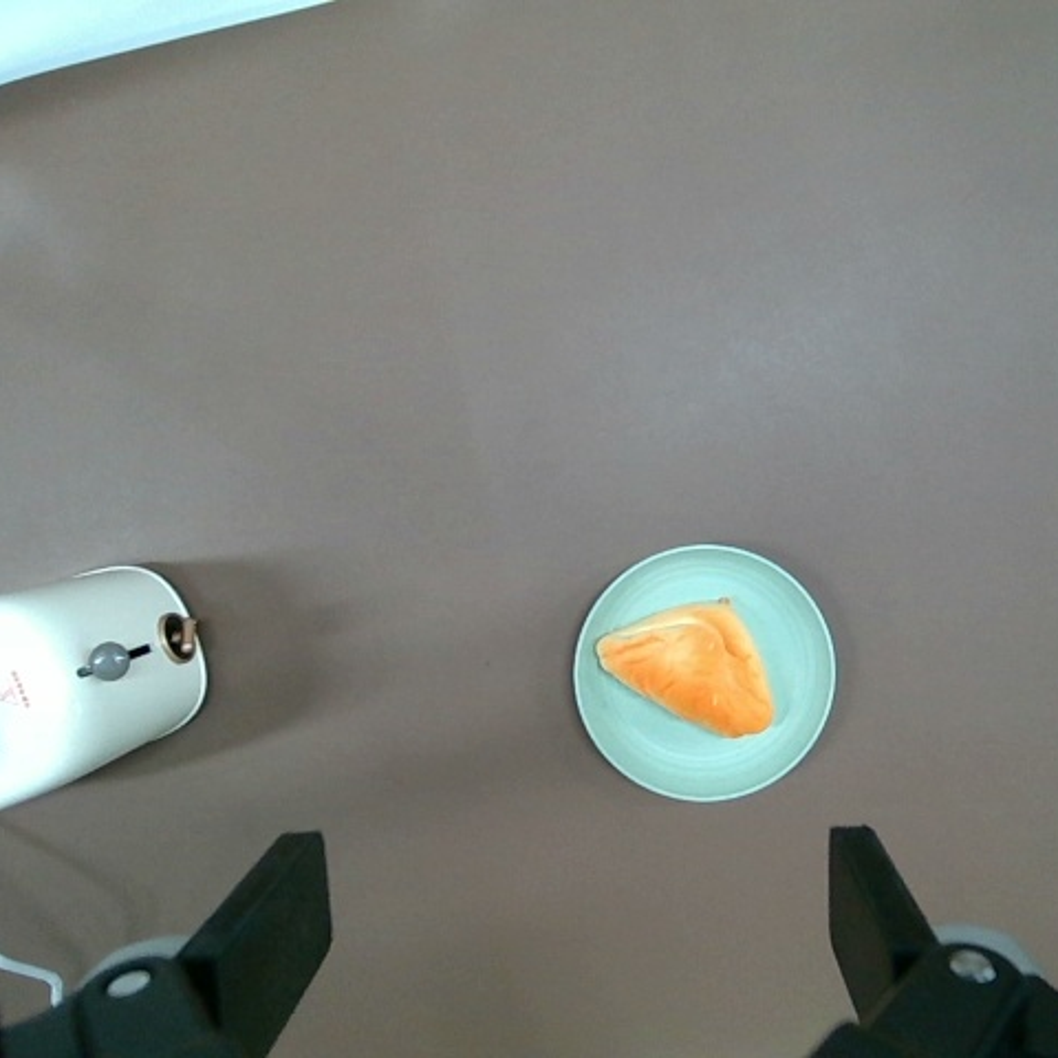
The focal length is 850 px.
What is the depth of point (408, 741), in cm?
67.6
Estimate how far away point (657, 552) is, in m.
0.664
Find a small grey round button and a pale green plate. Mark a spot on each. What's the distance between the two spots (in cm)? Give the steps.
Small grey round button: at (113, 655), depth ≈ 52.9 cm
Pale green plate: at (785, 717), depth ≈ 66.1 cm
Difference in the image plane ≈ 44.9 cm
Depth difference = 66.1 - 52.9 = 13.2 cm
Total distance = √(difference in the image plane² + depth difference²) = √(44.9² + 13.2²) = 46.8 cm
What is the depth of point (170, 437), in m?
0.658
